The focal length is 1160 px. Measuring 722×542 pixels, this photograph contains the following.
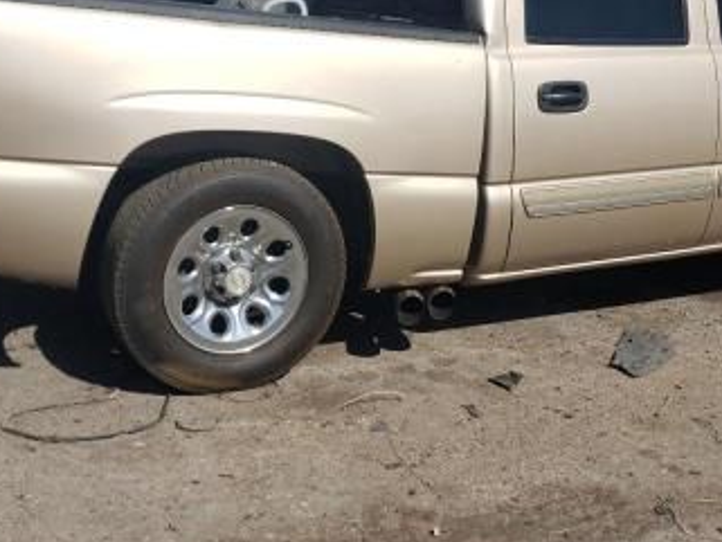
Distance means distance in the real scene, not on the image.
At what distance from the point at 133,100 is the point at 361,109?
770 millimetres

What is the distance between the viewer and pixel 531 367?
4502 millimetres

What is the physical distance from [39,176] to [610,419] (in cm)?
208

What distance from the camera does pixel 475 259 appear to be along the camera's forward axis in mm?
4310

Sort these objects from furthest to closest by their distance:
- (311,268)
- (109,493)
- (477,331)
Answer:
(477,331) → (311,268) → (109,493)

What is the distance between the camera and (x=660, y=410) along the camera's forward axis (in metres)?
4.17

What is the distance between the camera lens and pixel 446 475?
3615 millimetres

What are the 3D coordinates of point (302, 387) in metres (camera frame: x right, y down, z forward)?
(-0.21, 0.42, 4.23)

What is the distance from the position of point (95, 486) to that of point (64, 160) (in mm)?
994

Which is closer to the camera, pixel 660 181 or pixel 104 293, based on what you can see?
pixel 104 293

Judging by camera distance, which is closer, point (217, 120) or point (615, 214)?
point (217, 120)

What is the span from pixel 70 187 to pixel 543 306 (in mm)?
2346

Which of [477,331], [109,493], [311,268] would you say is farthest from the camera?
[477,331]

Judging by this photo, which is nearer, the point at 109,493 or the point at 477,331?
the point at 109,493

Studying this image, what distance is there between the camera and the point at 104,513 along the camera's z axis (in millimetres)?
3313

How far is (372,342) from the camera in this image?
15.4 feet

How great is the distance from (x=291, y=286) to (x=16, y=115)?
1098mm

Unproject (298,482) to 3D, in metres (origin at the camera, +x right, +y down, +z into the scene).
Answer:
(-0.19, 0.62, 3.53)

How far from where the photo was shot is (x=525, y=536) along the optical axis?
3.28m

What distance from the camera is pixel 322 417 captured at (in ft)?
13.1

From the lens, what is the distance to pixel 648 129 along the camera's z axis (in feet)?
14.7

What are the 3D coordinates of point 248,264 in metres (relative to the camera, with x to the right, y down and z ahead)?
(-0.38, -0.03, 4.00)

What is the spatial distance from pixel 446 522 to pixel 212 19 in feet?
5.61
